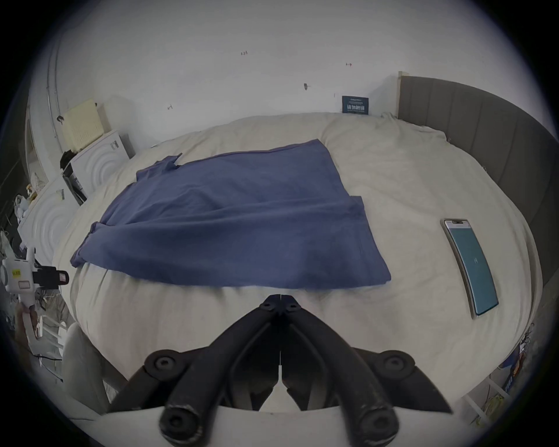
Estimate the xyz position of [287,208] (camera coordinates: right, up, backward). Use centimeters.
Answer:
(1.1, 2.1, -23.3)

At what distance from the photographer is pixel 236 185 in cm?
28.9

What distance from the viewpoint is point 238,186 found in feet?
0.947

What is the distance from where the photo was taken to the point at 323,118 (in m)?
0.649

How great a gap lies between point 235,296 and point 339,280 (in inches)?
4.34

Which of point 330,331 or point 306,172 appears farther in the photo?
point 306,172

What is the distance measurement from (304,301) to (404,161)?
376 millimetres

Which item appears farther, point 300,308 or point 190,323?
point 190,323

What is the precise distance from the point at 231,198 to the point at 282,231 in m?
0.114

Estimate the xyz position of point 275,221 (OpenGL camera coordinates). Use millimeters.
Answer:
(-5, 2, -218)

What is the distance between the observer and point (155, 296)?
0.533 feet

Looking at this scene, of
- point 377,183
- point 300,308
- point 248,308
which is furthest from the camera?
point 377,183

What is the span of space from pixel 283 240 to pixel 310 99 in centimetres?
101.6

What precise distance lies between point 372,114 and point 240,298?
1205 mm

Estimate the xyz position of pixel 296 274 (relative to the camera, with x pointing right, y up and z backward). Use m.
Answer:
(0.018, -0.053, -0.167)

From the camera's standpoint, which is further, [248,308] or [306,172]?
[306,172]

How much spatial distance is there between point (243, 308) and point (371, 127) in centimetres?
67.6

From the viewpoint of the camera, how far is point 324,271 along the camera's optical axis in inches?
6.54

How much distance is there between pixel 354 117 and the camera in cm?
63.8

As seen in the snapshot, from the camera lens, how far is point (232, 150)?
1.438ft

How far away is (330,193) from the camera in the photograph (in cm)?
24.5

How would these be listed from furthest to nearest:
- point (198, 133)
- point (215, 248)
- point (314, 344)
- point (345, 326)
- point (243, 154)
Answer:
point (198, 133) > point (243, 154) > point (215, 248) > point (345, 326) > point (314, 344)

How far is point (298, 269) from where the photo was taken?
0.561 feet
